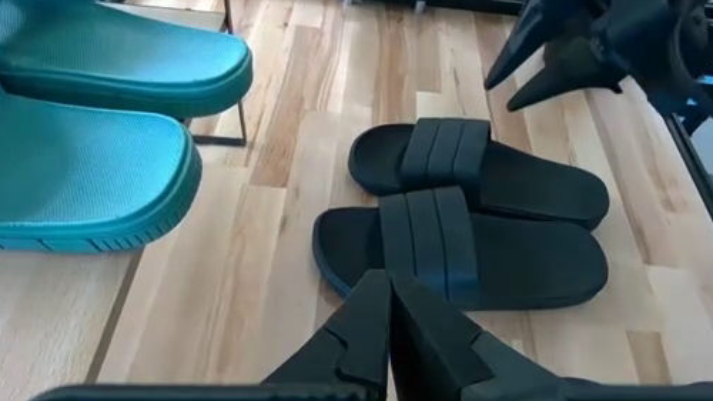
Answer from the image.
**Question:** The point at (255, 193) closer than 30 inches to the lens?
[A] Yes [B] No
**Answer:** [A]

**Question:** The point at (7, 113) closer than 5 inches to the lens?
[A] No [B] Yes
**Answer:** [A]

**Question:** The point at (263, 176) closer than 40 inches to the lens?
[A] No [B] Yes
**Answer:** [B]

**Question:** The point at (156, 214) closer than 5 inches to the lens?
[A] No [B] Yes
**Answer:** [A]

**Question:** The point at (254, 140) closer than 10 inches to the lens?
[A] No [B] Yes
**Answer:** [A]

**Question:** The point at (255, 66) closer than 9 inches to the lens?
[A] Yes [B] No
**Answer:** [B]

